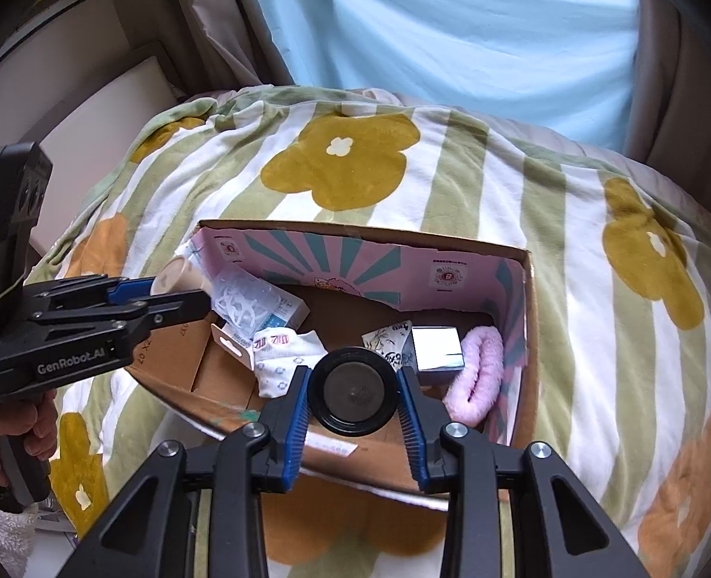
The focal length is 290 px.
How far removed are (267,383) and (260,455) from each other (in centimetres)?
16.3

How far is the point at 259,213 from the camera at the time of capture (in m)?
0.381

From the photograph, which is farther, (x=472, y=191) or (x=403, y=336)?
(x=472, y=191)

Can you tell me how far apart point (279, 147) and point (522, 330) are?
0.512 metres

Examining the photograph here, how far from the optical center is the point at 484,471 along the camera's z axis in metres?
0.057

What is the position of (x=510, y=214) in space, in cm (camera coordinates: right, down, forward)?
(21.3, -10.5, 34.7)

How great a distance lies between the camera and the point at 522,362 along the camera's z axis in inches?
6.11

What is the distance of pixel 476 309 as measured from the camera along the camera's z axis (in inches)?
10.11

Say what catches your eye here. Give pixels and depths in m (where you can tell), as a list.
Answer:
- black round jar (354, 391): 0.110 m
- cushioned headboard (103, 109)
- pink fluffy band (481, 372)
- white patterned sock (286, 358): 0.229 m
- light blue curtain (446, 43)

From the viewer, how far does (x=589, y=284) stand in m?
0.271

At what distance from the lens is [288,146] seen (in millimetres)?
489

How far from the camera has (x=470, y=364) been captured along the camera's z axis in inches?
7.82

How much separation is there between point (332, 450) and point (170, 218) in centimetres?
43.5

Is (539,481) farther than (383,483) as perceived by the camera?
No

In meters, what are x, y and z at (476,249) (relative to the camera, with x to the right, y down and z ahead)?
(0.089, -0.030, 0.198)

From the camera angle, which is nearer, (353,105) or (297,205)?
(297,205)

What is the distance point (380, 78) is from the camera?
0.722m

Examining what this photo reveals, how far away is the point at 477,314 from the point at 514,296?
64mm
